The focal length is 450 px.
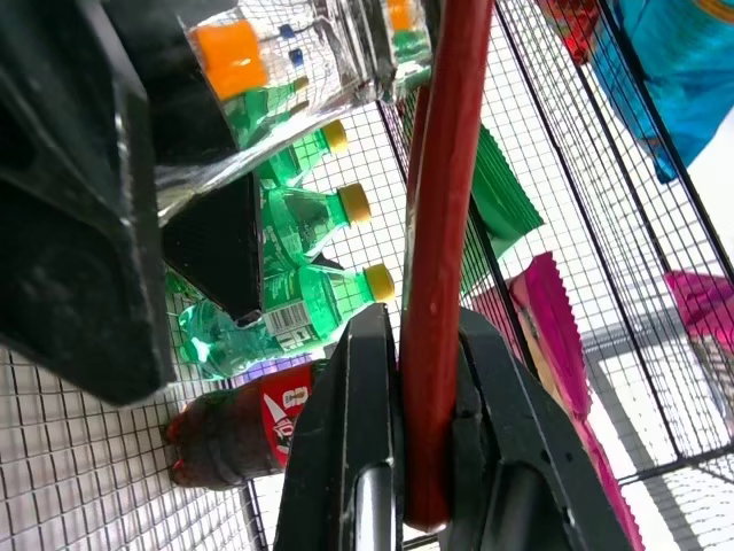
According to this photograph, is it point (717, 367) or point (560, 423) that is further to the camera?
point (717, 367)

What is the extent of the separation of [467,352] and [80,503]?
204 mm

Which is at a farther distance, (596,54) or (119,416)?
(596,54)

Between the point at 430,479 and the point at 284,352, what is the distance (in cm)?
26.3

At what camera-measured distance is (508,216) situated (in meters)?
0.20

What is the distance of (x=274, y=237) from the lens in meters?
0.31

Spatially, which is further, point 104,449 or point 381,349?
point 104,449

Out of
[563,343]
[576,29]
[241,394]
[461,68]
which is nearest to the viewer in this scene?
[461,68]

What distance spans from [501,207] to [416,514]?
16.2 cm

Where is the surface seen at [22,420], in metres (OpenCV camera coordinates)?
(-0.137, 0.060, 0.180)

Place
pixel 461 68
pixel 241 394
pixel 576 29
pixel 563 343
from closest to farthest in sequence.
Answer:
pixel 461 68
pixel 563 343
pixel 241 394
pixel 576 29

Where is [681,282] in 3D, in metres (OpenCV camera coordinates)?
(0.249, 0.008, 0.346)

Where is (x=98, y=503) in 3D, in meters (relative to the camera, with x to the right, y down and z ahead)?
(-0.121, 0.106, 0.204)

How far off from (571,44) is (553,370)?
310mm

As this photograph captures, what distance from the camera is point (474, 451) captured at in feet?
0.20

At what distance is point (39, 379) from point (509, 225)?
0.715ft

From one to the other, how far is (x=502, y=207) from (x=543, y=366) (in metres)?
0.07

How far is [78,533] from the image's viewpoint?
0.19 metres

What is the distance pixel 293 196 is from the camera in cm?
32.5

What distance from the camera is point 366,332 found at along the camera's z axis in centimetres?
8.0

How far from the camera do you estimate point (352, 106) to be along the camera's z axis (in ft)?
0.26

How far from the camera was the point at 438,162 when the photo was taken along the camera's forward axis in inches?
2.43

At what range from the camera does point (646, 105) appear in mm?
274
